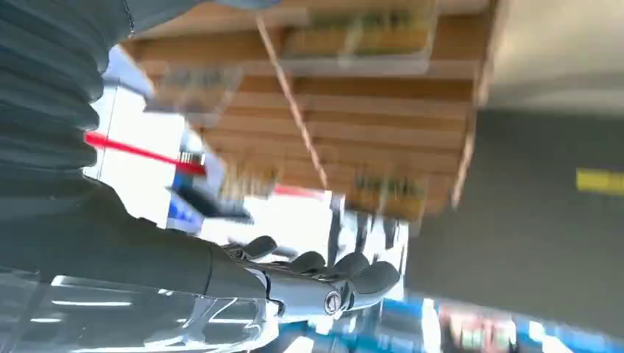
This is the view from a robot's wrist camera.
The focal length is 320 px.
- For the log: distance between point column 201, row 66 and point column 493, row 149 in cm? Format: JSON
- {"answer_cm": 28.0}
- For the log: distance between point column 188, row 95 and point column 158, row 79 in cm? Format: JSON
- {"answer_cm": 5.1}
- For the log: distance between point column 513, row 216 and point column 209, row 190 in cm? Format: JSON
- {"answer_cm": 134.2}
